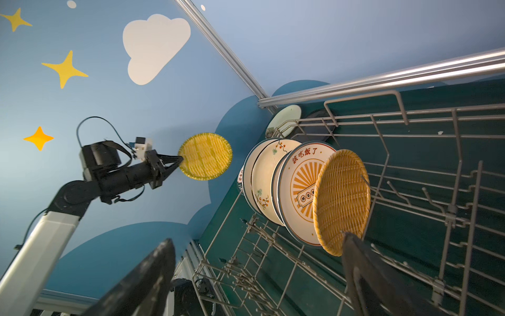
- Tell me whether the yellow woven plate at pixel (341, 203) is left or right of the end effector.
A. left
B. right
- B
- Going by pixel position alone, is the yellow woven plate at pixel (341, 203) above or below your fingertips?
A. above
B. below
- A
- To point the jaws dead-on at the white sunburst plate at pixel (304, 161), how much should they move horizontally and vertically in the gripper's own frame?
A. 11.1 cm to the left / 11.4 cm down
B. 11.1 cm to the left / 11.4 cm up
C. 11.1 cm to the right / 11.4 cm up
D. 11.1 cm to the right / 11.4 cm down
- D
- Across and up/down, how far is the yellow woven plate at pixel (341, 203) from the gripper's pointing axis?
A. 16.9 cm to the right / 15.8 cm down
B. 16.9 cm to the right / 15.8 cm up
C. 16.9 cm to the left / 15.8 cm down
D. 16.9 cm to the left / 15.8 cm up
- A
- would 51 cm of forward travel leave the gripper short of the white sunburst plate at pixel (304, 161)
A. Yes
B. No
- B
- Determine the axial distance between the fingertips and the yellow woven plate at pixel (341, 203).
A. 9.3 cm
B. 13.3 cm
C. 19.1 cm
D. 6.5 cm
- C
